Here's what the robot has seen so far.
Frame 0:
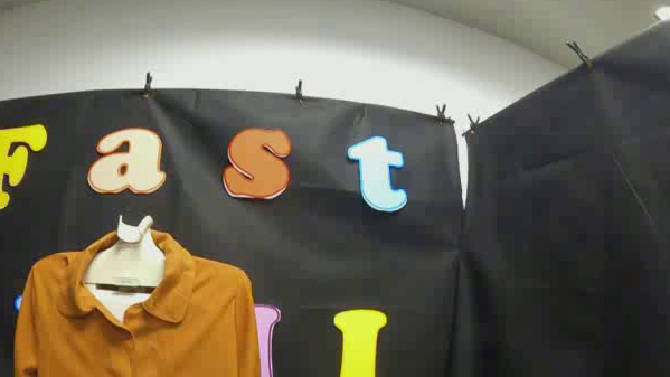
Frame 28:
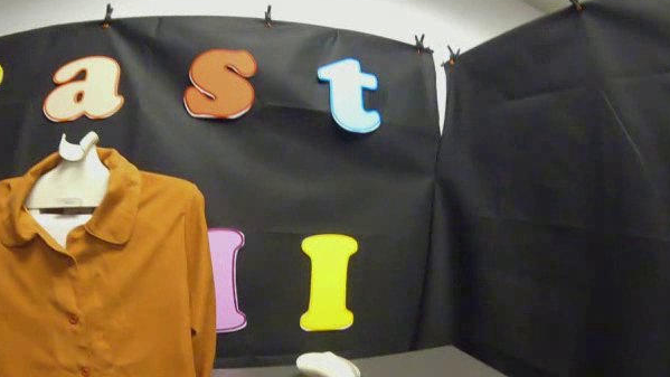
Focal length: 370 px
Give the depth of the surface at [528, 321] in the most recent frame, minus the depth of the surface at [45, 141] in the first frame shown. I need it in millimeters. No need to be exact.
-145 mm
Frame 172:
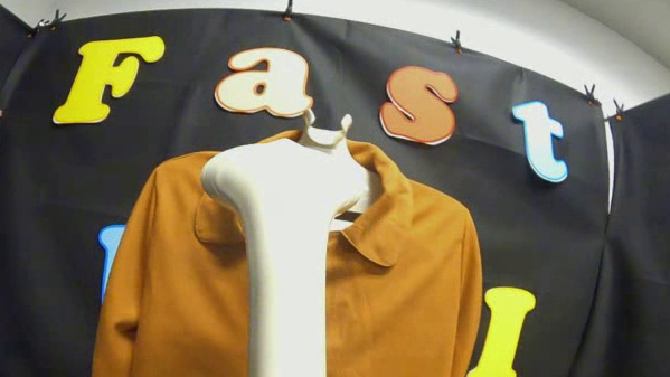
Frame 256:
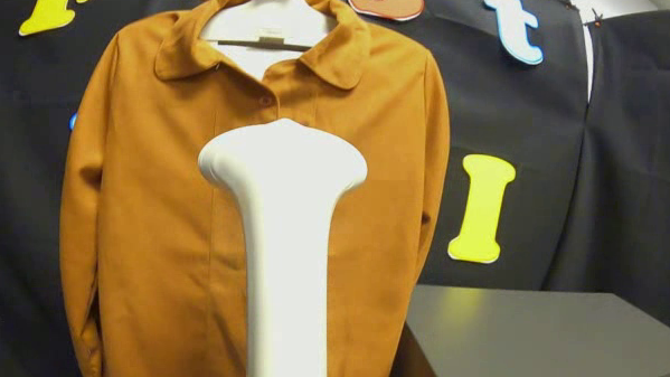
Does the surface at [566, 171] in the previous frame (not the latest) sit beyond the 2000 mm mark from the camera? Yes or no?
no
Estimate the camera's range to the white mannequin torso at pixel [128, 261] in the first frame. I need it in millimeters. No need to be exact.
524 mm
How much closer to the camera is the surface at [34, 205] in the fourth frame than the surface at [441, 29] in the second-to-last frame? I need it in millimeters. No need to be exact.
399 mm
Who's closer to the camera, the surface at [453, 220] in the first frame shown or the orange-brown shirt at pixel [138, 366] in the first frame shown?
the orange-brown shirt at pixel [138, 366] in the first frame shown
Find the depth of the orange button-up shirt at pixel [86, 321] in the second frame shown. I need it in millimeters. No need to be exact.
399 mm
